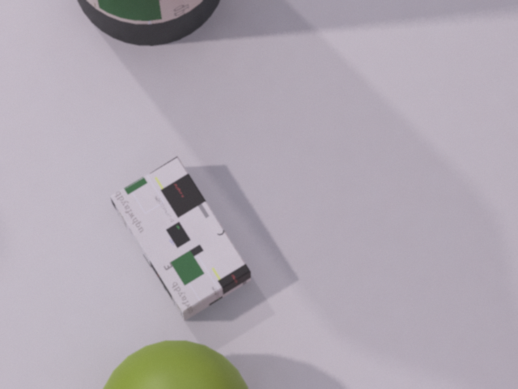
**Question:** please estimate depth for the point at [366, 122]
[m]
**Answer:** 1.218

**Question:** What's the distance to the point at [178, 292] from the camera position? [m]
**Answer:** 1.170

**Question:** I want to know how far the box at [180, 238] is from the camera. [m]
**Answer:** 1.177

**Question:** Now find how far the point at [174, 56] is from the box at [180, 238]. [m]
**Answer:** 0.113

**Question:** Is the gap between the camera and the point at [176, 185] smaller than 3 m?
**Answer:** yes

